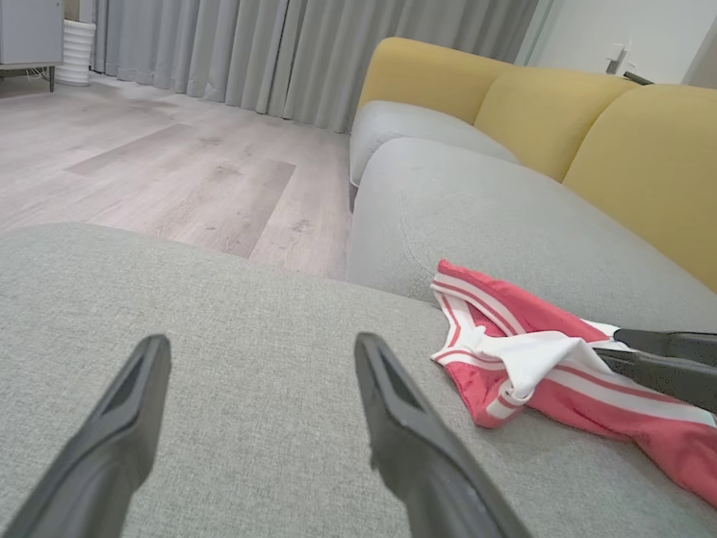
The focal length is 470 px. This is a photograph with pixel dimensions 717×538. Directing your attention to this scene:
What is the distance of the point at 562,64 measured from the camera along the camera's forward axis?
8.915ft

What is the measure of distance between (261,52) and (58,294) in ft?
11.517

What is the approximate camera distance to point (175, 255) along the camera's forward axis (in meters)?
0.383

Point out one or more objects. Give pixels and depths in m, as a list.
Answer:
- jersey [538, 369]: 0.270 m

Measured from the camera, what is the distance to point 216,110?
123.32 inches

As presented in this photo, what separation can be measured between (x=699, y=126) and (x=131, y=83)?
3.371 m

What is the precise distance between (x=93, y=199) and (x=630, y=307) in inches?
51.91

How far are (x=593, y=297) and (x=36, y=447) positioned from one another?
2.111 feet

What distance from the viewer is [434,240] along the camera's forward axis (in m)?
0.697

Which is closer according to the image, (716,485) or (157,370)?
(157,370)

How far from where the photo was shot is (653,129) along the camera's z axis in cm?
131.2

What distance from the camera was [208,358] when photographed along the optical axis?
10.13 inches

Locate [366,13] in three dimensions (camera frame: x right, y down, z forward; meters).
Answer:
(0.034, -1.703, 3.347)

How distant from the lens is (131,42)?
3.294m

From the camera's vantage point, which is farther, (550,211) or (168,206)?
(168,206)

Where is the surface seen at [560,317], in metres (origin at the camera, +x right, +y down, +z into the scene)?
(0.153, 0.038, 0.398)

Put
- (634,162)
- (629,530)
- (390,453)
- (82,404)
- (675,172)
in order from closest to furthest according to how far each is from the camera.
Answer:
(390,453) < (82,404) < (629,530) < (675,172) < (634,162)

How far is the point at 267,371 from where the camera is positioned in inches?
10.30
